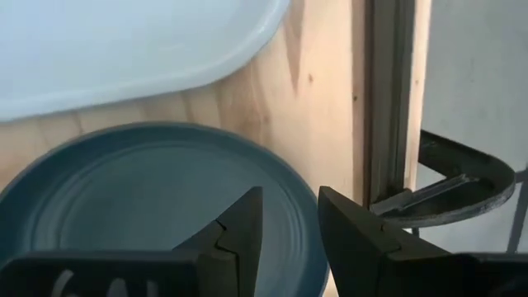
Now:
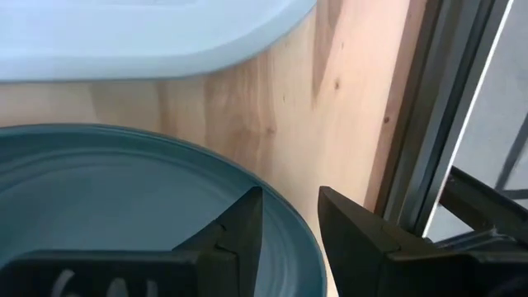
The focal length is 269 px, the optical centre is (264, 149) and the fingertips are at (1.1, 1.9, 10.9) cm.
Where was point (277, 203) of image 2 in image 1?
[284, 170]
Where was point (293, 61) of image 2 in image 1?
[274, 65]
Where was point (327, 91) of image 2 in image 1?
[303, 84]
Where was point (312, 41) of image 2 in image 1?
[285, 49]
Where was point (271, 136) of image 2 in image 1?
[269, 122]
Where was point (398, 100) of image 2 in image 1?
[360, 83]
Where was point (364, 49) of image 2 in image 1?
[325, 50]
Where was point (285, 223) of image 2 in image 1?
[291, 188]
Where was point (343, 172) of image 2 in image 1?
[330, 142]
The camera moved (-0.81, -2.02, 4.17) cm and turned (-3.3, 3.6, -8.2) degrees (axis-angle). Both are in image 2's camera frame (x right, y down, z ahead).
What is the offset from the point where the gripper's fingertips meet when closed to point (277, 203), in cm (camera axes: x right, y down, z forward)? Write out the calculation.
Match in image 1: (284, 170)
Lens distortion: small
Corrected for the turn = (284, 170) rotated by (3.3, -3.6, 8.2) degrees = (265, 156)
Disparity in y = 156 - 203 = -47 px
Pixels from centre = 156 - 149 = 7 px
Depth = (focal length * move down - pixels from centre * move ahead) / disparity = (269 * (-2.02) - 7 * 4.17) / (-47) = (-543.38 - 29.19) / (-47) = -572.57 / (-47) = 12.2 cm
Right of the camera = (x - centre x) * depth / focal length = (277 - 264) * 12.2 / 269 = 0.6 cm
Down from the camera = (y - centre y) * depth / focal length = (203 - 149) * 12.2 / 269 = 2.4 cm
From the fingertips = (right, down, depth) - fingertips = (0.6, 2.4, 12.2) - (1.1, 1.9, 10.9) = (-0.5, 0.5, 1.3) cm
Between the fingers? maybe
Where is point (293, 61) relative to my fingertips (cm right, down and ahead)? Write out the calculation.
Match in image 1: (274, 65)
Lens distortion: small
Corrected for the turn = (274, 65) rotated by (3.3, -3.6, 8.2) degrees = (270, 49)
Disparity in x = 270 - 293 = -23 px
Pixels from centre = 270 - 264 = 6 px
Depth = (focal length * move right - pixels from centre * move ahead) / disparity = (269 * (-0.81) - 6 * 4.17) / (-23) = (-217.89 - 25.02) / (-23) = -242.91 / (-23) = 10.6 cm
Right of the camera = (x - centre x) * depth / focal length = (293 - 264) * 10.6 / 269 = 1.1 cm
Down from the camera = (y - centre y) * depth / focal length = (61 - 149) * 10.6 / 269 = -3.5 cm
From the fingertips = (right, down, depth) - fingertips = (1.1, -3.5, 10.6) - (1.1, 1.9, 10.9) = (0.0, -5.4, -0.3) cm
Between the fingers? no
